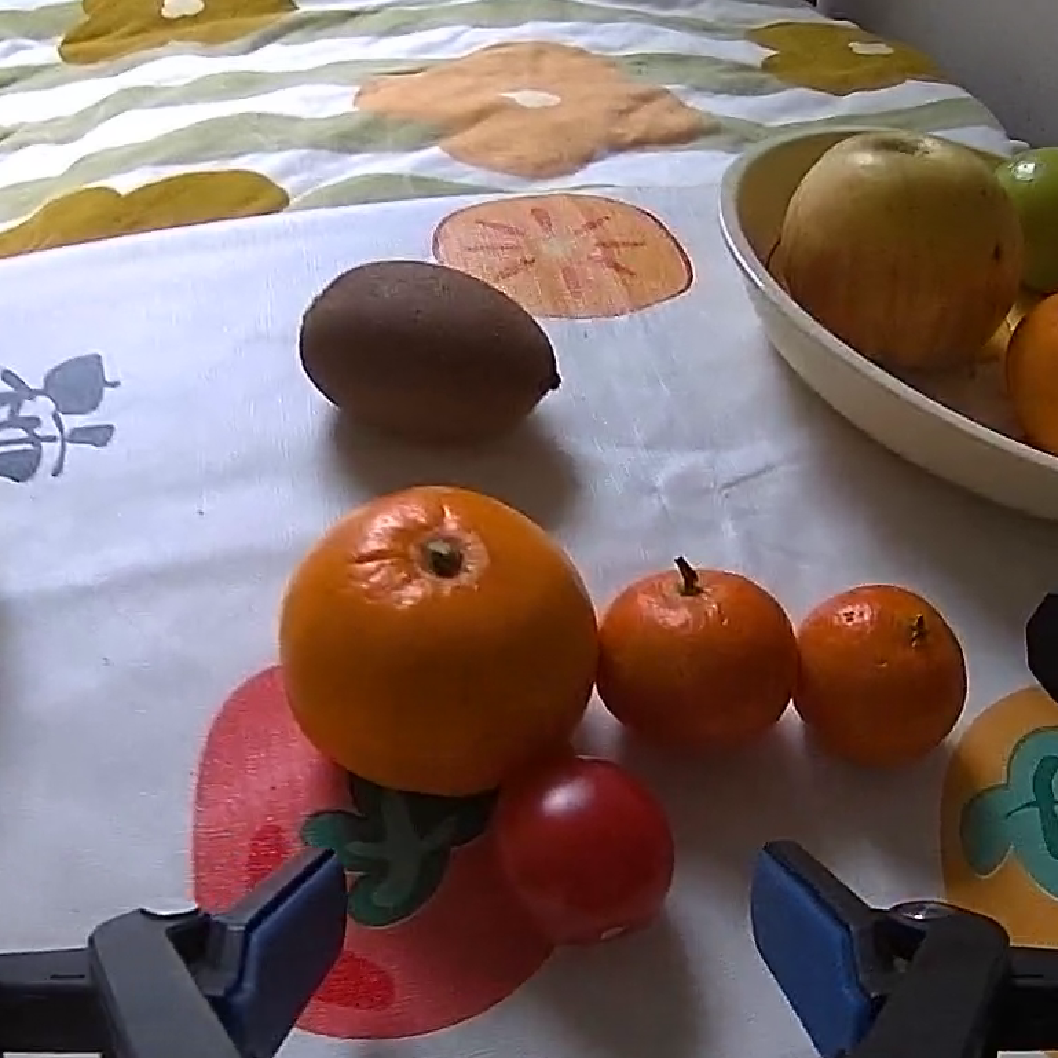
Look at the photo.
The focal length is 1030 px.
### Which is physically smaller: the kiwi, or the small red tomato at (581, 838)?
the small red tomato

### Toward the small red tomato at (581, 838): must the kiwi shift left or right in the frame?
right

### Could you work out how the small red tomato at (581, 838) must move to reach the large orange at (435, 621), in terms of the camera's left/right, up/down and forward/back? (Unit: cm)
left by 2.4 cm, up by 3.5 cm, forward by 0.2 cm

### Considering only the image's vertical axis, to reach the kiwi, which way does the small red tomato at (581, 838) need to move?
up

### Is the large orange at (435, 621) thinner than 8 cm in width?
yes

